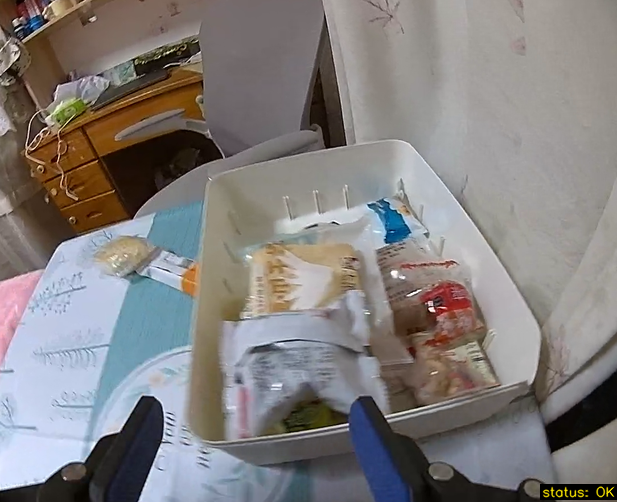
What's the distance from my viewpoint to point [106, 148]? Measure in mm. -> approx. 1126 mm
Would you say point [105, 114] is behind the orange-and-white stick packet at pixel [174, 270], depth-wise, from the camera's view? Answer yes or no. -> yes
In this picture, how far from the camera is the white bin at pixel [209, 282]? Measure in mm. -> approx. 297 mm
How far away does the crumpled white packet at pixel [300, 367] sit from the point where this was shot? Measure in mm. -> approx. 205 mm
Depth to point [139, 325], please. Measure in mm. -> approx. 370 mm
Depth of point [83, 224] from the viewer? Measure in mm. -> approx. 1343 mm
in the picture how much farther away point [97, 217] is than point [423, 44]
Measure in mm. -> approx. 959 mm
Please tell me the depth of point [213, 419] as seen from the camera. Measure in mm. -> approx. 210 mm
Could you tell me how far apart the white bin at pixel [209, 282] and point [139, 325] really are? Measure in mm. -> approx. 145 mm
